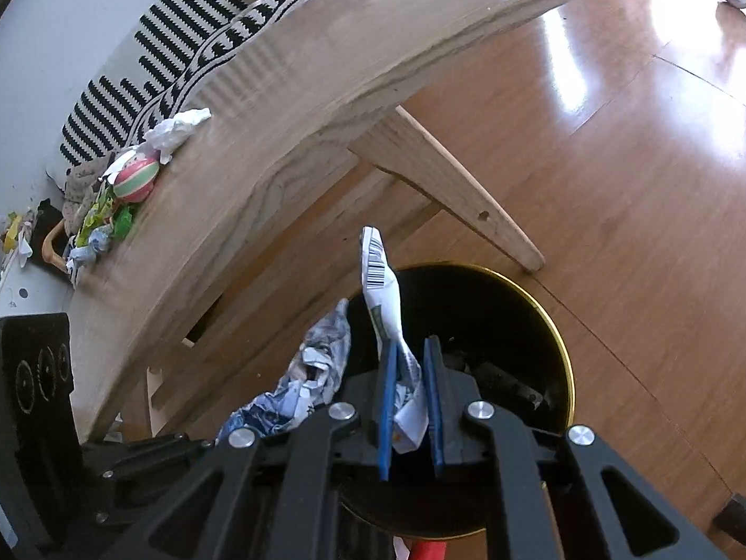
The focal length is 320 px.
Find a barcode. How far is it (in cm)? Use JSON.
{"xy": [375, 279], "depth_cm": 14.9}
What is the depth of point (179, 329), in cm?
14.9
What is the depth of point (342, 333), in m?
0.175
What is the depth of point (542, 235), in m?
0.552
